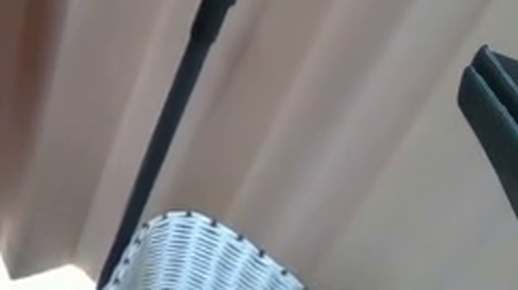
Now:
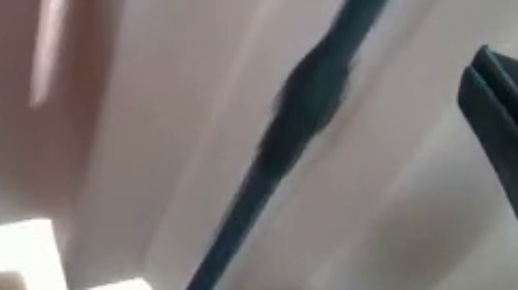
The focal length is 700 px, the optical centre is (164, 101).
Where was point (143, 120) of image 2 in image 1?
[82, 89]
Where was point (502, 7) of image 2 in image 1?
out of view
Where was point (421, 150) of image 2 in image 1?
[297, 81]
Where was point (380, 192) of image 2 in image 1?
[272, 126]
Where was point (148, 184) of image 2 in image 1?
[85, 153]
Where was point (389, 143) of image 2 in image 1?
[274, 79]
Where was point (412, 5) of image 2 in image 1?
out of view
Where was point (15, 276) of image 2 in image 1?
out of view
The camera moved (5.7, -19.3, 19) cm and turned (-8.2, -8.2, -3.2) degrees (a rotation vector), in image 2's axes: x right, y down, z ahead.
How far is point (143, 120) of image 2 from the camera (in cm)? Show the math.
In image 1: (82, 89)
Lens distortion: small
Corrected for the turn = (82, 89) rotated by (8.2, 8.2, 3.2) degrees = (186, -14)
Parallax in y = -14 - 120 = -134 px
Pixels from centre = -14 - 101 = -115 px
Depth = (focal length * move down - pixels from centre * move ahead) / parallax = (700 * (-19.3) - (-115) * 19) / (-134) = (-13510 - (-2185)) / (-134) = -11325 / (-134) = 84.5 cm
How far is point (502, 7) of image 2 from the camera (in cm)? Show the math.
In image 1: out of view, so can't triangulate
Depth by eye: about 55.7 cm
